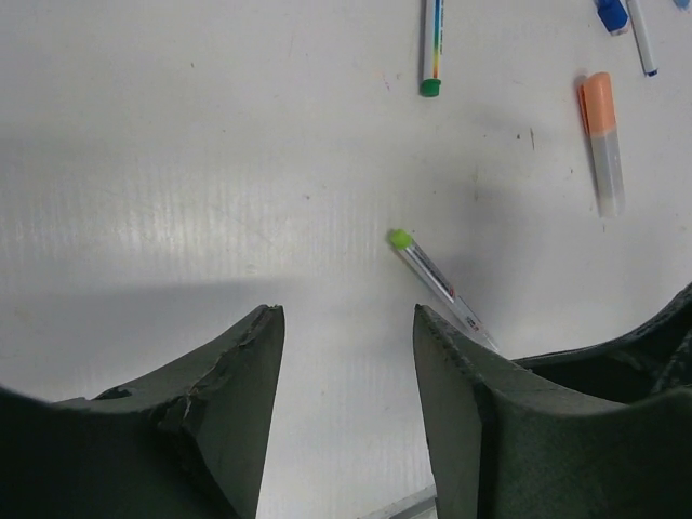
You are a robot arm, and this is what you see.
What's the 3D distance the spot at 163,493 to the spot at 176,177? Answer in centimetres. That's roughly 14.1 cm.
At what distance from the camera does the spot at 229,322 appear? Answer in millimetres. I'd estimate 192 mm.
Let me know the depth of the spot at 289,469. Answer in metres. 0.215 m or so.
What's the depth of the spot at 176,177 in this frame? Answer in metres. Maybe 0.175 m.
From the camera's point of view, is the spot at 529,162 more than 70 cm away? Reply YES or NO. NO
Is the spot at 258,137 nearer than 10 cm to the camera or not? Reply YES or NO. NO
